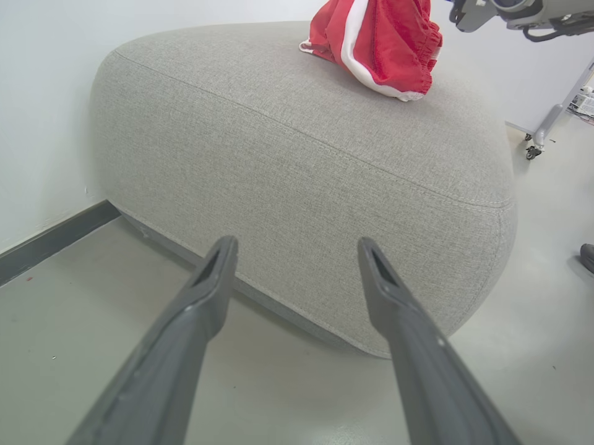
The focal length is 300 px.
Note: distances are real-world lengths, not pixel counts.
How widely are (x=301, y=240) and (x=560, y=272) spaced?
2.721ft

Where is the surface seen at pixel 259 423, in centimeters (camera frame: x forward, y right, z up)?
(38.5, -4.9, -26.7)

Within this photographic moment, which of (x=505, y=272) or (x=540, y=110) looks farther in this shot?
(x=540, y=110)

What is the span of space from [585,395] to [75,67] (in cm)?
99.2

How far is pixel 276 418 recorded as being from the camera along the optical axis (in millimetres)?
394

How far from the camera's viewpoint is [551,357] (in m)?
0.56

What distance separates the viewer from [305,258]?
13.57 inches

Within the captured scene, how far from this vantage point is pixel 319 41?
1.301 feet

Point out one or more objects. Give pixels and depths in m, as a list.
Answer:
- wheeled stand leg (541, 132): 1.400 m

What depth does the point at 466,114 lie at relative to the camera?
1.327 ft

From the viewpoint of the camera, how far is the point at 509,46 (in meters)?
1.32

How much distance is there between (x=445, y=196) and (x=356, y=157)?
0.303ft

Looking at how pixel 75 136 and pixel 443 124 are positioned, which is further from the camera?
pixel 75 136

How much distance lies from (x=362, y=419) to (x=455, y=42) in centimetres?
157.4

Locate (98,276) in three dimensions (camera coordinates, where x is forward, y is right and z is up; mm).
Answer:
(488, -330, -90)

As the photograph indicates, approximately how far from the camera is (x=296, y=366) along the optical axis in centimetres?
45.3

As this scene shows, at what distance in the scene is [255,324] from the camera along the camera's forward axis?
1.609ft

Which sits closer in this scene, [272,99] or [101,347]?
[272,99]
